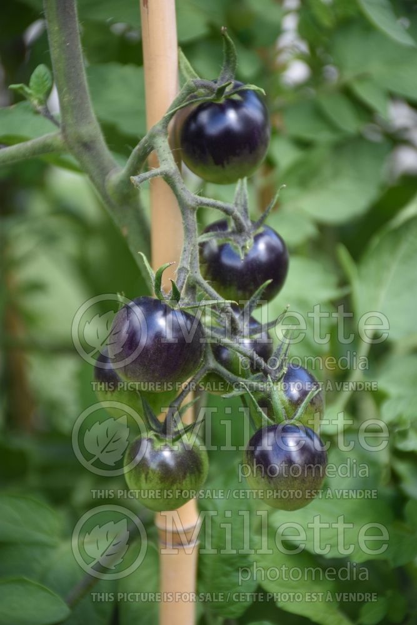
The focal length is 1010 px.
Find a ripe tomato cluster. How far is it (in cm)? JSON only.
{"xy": [204, 349], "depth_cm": 31.9}
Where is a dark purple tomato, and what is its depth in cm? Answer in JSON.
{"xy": [224, 136], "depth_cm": 33.5}
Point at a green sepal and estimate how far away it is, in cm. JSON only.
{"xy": [227, 59], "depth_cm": 32.6}
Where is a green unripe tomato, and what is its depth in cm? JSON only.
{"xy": [165, 470], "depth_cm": 32.0}
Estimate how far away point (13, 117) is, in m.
0.39
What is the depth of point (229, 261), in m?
0.34
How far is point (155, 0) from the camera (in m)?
0.34
